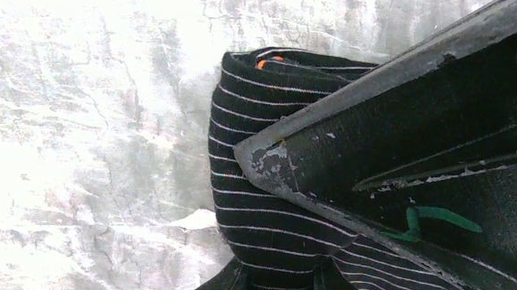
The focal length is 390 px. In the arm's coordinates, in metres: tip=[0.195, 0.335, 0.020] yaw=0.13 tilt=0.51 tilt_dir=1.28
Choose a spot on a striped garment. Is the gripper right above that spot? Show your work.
Striped garment: at (283, 240)
Spot straight below the gripper: (284, 252)
Offset right in the picture ~ -0.005 m
Offset up in the picture ~ 0.021 m
Picture right, in the arm's axes = (cos(yaw), sin(yaw)) = (cos(0.13), sin(0.13)) = (0.992, 0.130)
Picture up, in the arm's axes = (-sin(yaw), cos(yaw)) = (-0.130, 0.992)
Move = offset right * picture right + offset up * picture up = -0.005 * (0.992, 0.130) + 0.021 * (-0.130, 0.992) = (-0.008, 0.020) m
New position = tip + move = (0.195, 0.335) + (-0.008, 0.020) = (0.187, 0.355) m
Length of the move = sqrt((-0.008)**2 + 0.020**2) = 0.022 m
Lined up (within 0.02 m)? 0.022 >= 0.02, so no
